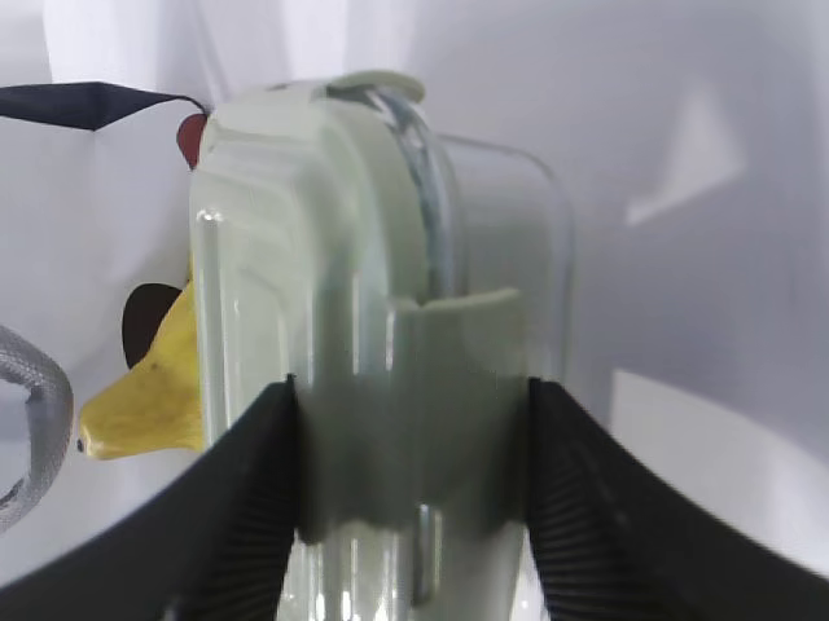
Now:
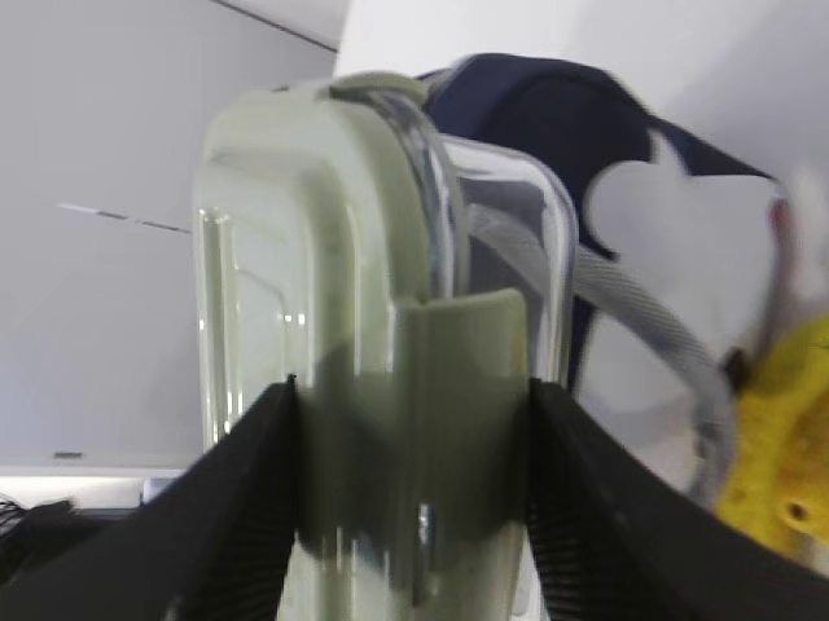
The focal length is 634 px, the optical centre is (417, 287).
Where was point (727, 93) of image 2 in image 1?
[161, 39]
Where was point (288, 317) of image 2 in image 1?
moved
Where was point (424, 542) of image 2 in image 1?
moved
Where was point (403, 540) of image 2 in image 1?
moved
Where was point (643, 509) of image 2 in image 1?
on the gripper
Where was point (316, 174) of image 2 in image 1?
moved
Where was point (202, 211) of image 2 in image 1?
moved
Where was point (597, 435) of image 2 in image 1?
on the gripper
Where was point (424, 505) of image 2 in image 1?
moved
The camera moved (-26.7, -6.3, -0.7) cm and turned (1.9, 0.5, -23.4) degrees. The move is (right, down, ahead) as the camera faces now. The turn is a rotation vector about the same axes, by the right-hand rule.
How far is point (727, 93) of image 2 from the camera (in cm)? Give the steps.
Match in image 1: (161, 39)
Lens distortion: small
Without the rotation = (161, 39) rotated by (-1.9, -0.5, 23.4) degrees = (273, -19)
Shift in x = 273 - 727 = -454 px
Pixels from centre = 273 - 417 = -144 px
Depth = (focal length · move right - pixels from centre · move ahead) / shift = (634 · (-26.7) - (-144) · (-0.7)) / (-454) = (-16927.8 - 100.8) / (-454) = -17028.6 / (-454) = 37.5 cm
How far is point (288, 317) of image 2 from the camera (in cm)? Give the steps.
Match in image 1: it moved, so can't triangulate
Estimated depth ≈ 11.9 cm
